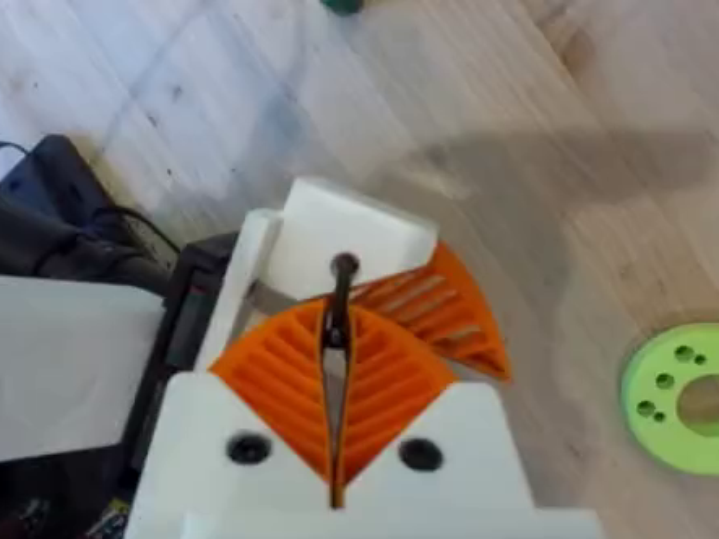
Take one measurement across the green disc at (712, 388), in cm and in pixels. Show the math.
Physical size ≈ 8.8 cm
Edge pixels: (712, 323), (712, 474)
Size in the image = 474 − 323 = 151 px
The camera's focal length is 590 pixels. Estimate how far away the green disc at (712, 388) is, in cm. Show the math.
Distance = focal length × physical size / size in the image = 590 × 8.8 / 151 = 34.4 cm
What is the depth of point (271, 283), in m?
0.21
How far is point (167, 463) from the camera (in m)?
0.11
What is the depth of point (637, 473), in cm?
36.7
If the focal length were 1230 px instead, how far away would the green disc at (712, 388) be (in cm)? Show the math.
Distance = focal length × physical size / size in the image = 1230 × 8.8 / 151 = 71.7 cm
